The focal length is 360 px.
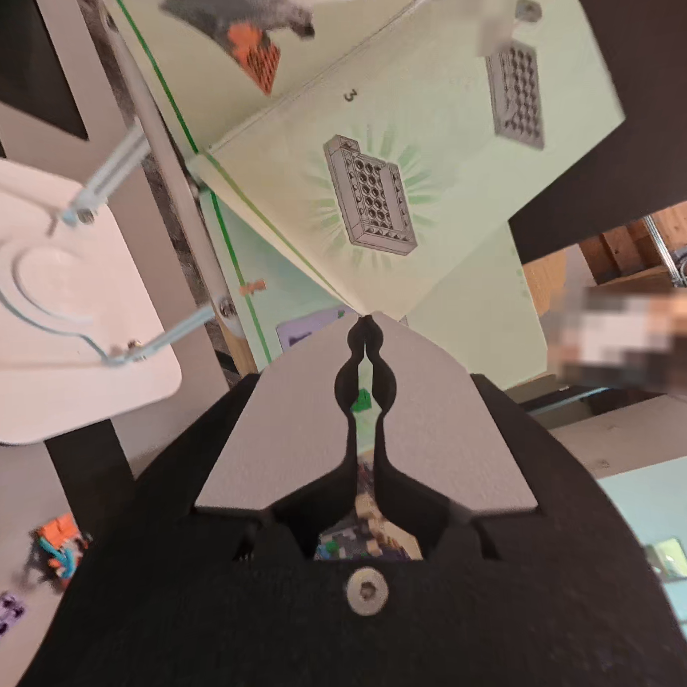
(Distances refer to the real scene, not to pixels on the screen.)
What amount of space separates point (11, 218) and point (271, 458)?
35.4cm

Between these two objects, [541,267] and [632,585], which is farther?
[541,267]

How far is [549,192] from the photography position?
0.788 ft

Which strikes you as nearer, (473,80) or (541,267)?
(473,80)

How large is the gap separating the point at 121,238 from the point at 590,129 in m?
0.42

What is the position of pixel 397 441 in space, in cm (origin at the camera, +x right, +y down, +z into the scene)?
(1.2, 2.1, 7.6)

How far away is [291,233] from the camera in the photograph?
6.18 inches

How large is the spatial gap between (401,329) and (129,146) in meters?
0.29

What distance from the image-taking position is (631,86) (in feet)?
0.84

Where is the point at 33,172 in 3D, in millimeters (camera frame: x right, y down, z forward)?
(-269, -149, 331)

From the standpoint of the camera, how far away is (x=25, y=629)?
21.8cm

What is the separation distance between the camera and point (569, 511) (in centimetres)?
6.1

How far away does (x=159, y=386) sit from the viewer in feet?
1.17

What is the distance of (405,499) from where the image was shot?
0.07 metres

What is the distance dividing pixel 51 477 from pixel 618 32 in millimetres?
529

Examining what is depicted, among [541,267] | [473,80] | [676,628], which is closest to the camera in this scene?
[676,628]

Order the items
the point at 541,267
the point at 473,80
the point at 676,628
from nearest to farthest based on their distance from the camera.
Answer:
the point at 676,628 < the point at 473,80 < the point at 541,267

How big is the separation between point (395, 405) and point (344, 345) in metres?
0.03

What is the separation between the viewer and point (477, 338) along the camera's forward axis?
228 millimetres

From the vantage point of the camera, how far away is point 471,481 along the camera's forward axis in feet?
0.22

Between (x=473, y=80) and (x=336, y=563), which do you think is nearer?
(x=336, y=563)

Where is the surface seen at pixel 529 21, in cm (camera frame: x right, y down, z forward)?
(9.5, -16.4, 17.5)

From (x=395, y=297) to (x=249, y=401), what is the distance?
9.5cm
